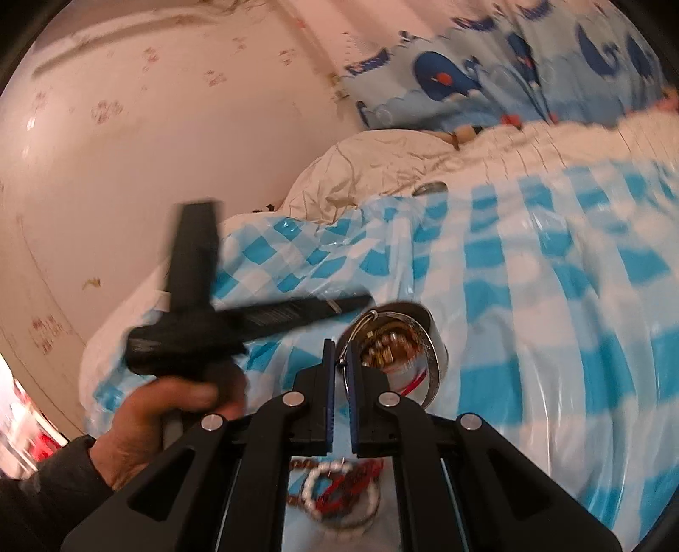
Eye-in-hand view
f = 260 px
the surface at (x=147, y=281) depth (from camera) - 49 centimetres
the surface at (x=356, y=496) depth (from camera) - 14 centimetres
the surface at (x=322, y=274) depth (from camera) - 46 centimetres
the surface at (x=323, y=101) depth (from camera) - 105 centimetres
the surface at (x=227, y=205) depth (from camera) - 86 centimetres
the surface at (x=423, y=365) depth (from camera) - 17 centimetres
